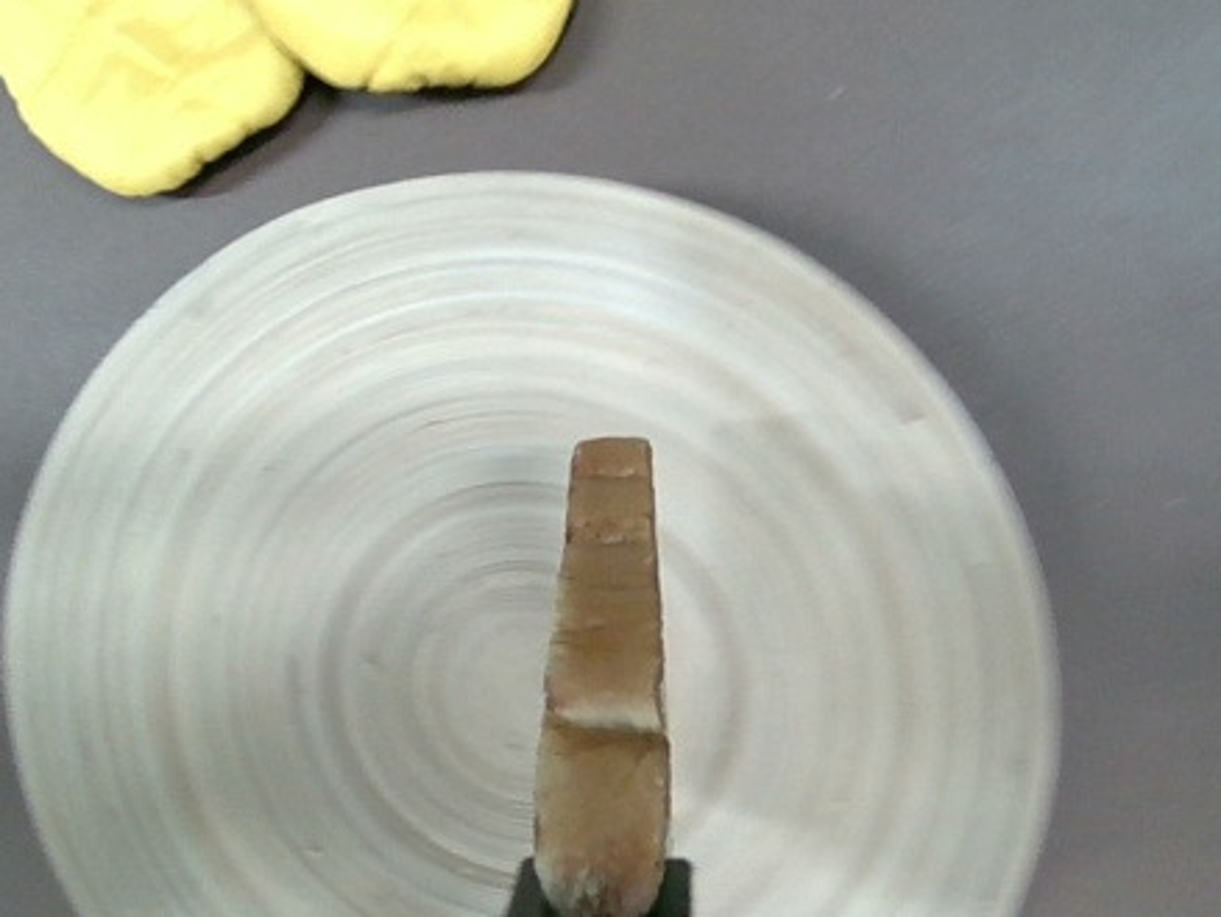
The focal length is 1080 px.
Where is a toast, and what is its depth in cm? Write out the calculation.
Position in the image: (609, 692)
Edge pixels: (544, 682), (662, 682)
Size in the image = 662 - 544 = 118 px
Real size ≈ 1.5 cm
Distance from the camera = focal length * real size / size in the image = 1080 * 1.5 / 118 = 13.7 cm
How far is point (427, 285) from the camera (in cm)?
29.3
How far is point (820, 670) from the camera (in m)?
0.32
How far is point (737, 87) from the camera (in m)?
0.31
